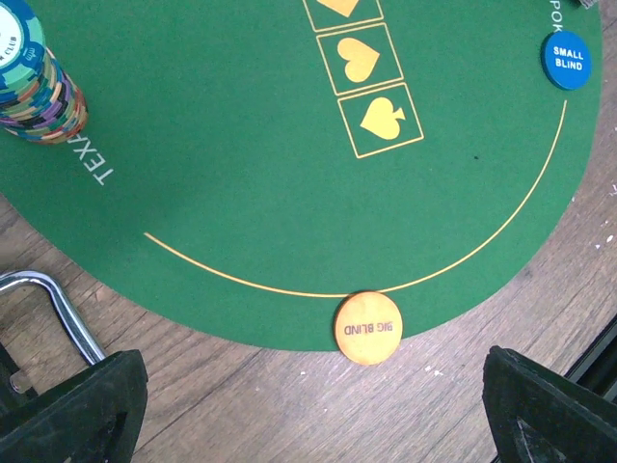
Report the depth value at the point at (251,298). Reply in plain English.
The point at (251,298) sits 23.8 cm from the camera.

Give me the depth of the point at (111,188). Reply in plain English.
The estimated depth of the point at (111,188) from the camera is 22.0 cm.

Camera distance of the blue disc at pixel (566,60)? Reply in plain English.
In camera coordinates, the blue disc at pixel (566,60) has a depth of 30.9 cm.

